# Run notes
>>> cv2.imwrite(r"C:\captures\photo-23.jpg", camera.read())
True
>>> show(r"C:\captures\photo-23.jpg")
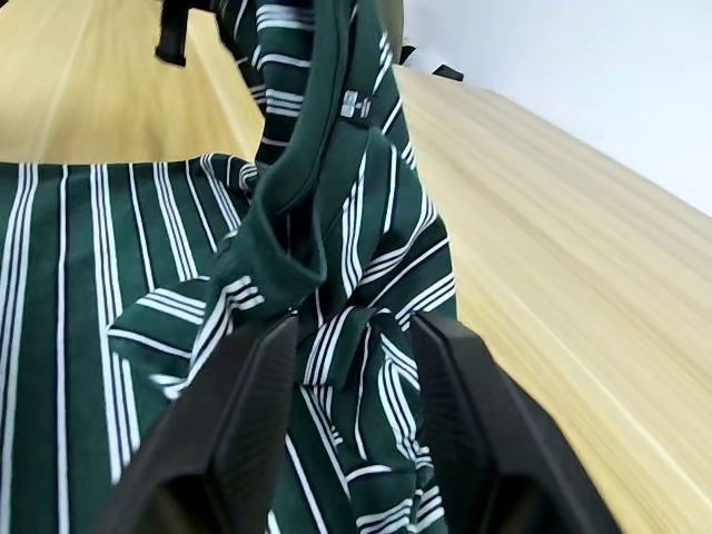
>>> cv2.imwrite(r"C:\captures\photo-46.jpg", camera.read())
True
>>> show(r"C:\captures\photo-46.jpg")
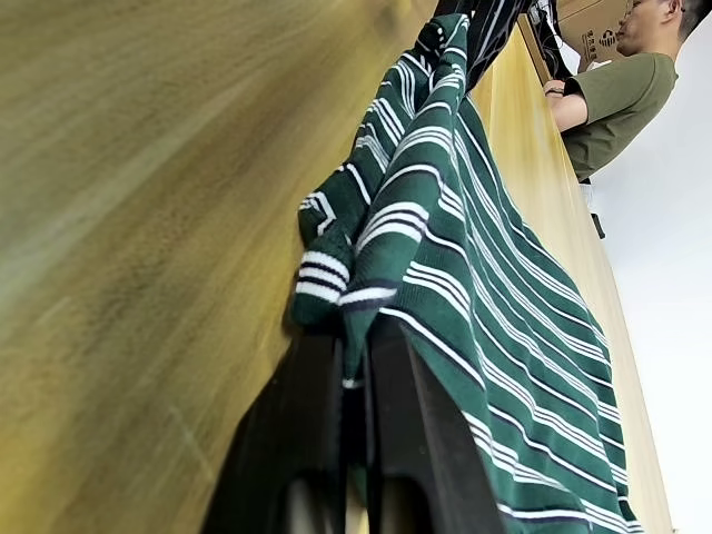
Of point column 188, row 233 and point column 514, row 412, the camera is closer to point column 188, row 233.
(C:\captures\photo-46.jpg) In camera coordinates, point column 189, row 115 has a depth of 9 centimeters.
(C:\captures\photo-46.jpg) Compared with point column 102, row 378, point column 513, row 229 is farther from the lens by 19 centimeters.
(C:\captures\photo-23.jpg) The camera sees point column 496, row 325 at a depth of 23 centimeters.
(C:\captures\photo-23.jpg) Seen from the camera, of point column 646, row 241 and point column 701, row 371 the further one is point column 646, row 241.
